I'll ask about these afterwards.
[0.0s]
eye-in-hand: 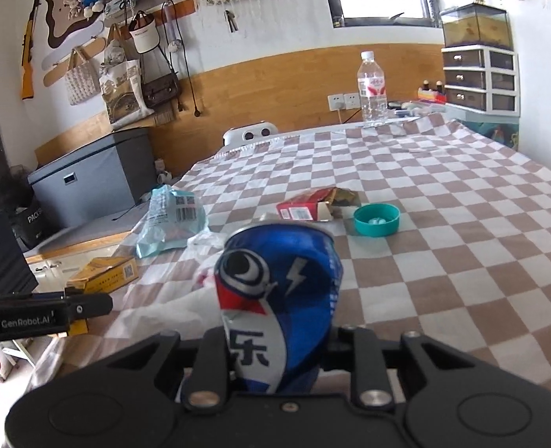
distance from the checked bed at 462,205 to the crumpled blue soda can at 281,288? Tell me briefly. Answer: Best guess: 32.4 centimetres.
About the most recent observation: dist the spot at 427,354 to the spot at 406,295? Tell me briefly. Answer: 14.3 centimetres or so.
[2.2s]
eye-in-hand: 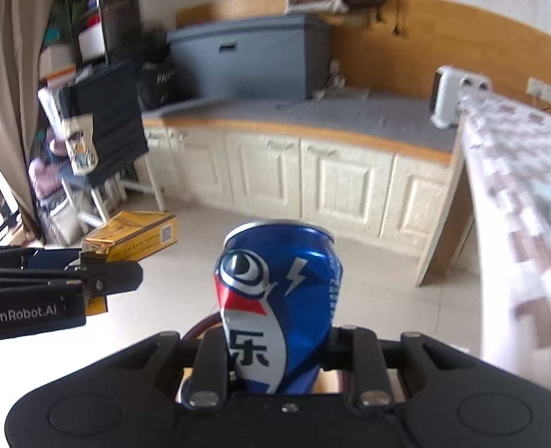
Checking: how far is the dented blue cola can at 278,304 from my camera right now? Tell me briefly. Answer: Somewhere near 8.6 centimetres.
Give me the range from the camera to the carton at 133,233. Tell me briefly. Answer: Maybe 17.7 centimetres.
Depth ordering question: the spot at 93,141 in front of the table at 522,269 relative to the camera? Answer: No
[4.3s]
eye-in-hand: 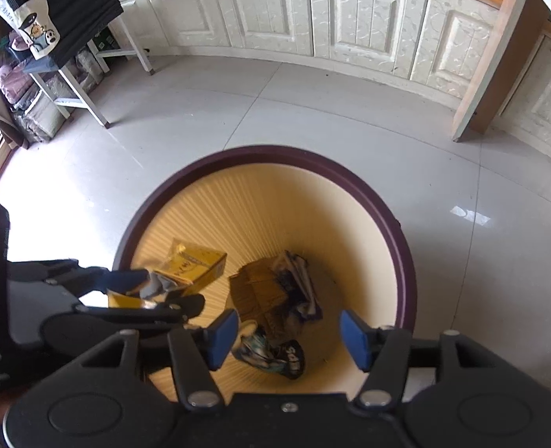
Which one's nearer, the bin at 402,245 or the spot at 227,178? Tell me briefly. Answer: The bin at 402,245 is closer.
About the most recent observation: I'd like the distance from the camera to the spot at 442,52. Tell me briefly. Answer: It's roughly 69.1 centimetres from the lens.
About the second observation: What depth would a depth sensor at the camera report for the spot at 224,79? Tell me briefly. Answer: Somewhere near 127.5 centimetres.
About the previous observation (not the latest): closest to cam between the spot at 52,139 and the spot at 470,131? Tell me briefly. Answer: The spot at 470,131 is closer.
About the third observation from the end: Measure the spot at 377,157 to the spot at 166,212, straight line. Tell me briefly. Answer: I'd say 38.8 centimetres.
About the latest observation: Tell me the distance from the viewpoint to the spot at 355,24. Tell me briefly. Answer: I'd estimate 75.7 centimetres.
